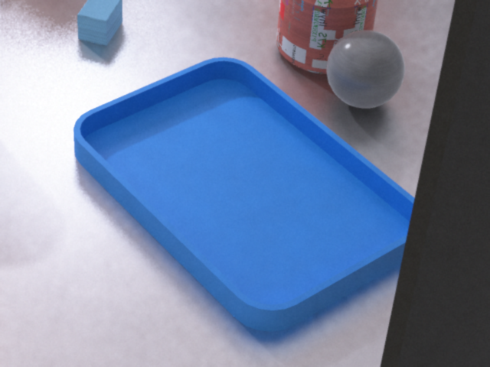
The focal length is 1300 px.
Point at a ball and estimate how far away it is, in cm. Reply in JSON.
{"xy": [365, 69], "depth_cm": 107.4}
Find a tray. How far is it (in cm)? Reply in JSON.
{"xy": [246, 190], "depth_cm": 103.0}
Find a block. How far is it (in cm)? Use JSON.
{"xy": [99, 21], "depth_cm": 114.7}
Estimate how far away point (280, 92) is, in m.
1.093
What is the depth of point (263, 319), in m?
0.919
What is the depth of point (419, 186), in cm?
49.7
